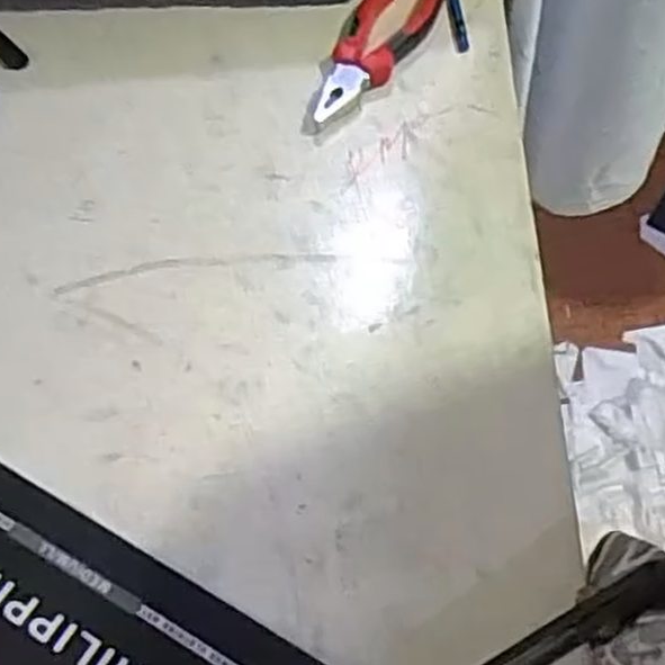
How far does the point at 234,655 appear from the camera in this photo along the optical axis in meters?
0.44

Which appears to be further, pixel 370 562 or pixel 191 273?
pixel 191 273

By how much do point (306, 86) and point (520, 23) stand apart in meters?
0.23

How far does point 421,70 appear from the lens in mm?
642

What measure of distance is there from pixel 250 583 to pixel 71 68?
442 mm

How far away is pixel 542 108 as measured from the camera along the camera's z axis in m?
0.92

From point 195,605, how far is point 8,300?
246mm

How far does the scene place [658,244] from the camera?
161.1 centimetres

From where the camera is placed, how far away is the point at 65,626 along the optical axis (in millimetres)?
460

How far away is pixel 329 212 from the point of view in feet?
1.93

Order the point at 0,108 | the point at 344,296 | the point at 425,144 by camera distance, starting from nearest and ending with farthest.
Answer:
the point at 344,296 < the point at 425,144 < the point at 0,108

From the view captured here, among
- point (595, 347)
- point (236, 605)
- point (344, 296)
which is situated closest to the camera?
point (236, 605)

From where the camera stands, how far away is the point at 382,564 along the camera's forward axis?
1.509ft

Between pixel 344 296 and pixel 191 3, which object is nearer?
pixel 344 296

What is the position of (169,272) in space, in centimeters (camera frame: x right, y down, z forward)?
(-10.7, -3.9, 57.9)

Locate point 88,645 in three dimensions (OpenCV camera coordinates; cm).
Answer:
(-12.8, 16.4, 45.3)

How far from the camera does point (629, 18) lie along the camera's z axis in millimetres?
852

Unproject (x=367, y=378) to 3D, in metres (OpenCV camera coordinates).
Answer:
(0.021, 0.028, 0.519)

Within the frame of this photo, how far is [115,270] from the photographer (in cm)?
58.4

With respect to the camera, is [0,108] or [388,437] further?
[0,108]

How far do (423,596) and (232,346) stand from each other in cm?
19.2

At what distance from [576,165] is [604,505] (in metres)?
0.55

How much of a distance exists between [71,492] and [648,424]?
107.5 centimetres
